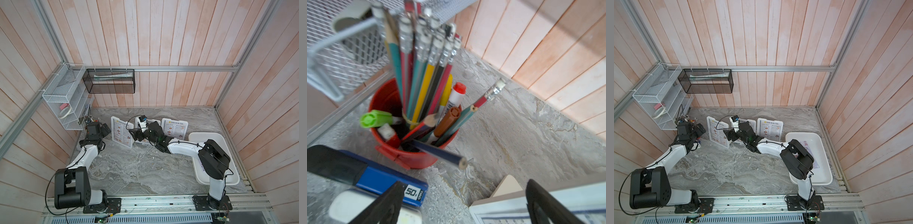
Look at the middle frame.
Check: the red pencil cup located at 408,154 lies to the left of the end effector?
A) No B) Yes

B

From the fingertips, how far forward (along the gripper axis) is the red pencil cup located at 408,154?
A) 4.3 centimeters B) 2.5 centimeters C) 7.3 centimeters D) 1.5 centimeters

B

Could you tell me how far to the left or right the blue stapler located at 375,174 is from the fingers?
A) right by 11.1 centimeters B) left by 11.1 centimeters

B

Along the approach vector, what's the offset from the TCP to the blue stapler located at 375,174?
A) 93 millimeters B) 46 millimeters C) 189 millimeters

B

